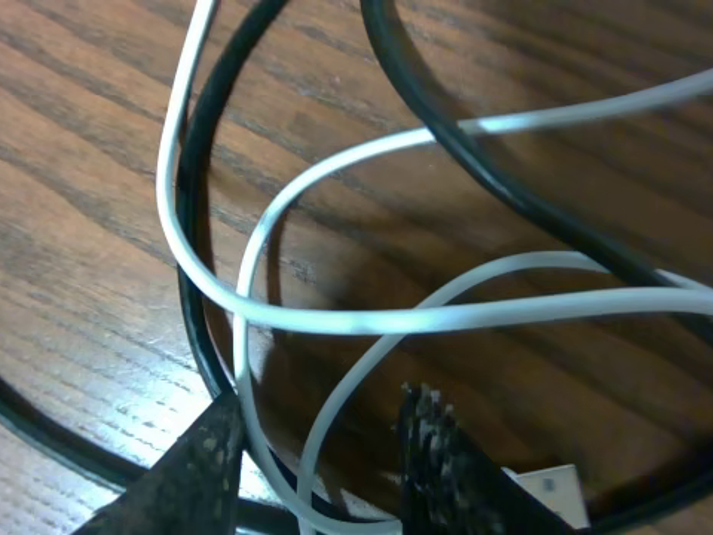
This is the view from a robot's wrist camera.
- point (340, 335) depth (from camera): 10.5 centimeters.
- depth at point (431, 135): 10.4 centimeters.
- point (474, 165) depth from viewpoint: 10.3 centimeters.
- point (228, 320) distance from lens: 10.6 centimeters.
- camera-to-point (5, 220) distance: 10.8 centimeters.
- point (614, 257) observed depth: 10.3 centimeters.
